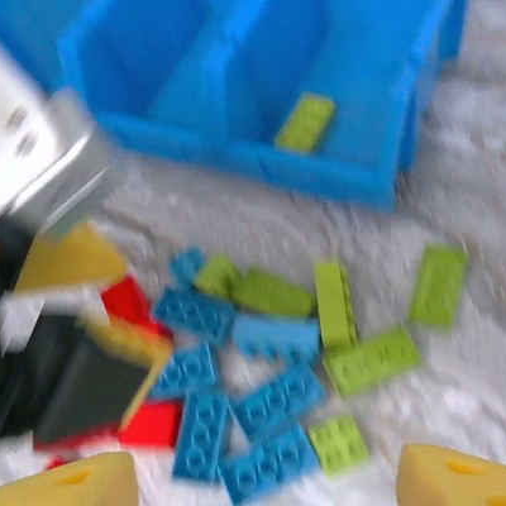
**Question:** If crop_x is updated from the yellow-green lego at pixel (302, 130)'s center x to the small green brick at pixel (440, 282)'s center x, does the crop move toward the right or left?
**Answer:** right

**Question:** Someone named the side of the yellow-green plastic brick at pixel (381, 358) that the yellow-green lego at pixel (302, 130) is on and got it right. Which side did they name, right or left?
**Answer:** left

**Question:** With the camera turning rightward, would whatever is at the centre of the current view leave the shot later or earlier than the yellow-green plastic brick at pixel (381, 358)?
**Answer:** earlier

